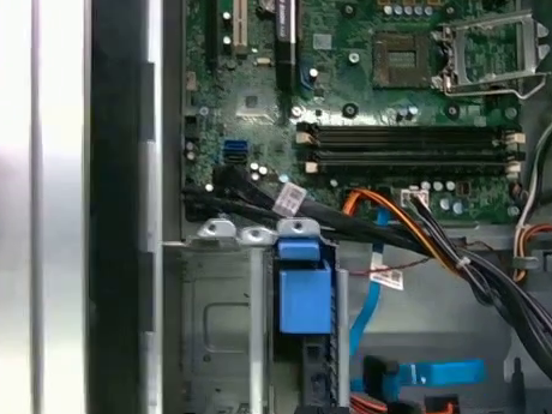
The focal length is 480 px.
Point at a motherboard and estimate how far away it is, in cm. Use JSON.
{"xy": [346, 71], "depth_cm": 34.7}
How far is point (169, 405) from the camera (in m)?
0.291
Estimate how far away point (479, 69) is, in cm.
34.7
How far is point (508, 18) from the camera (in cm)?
33.3
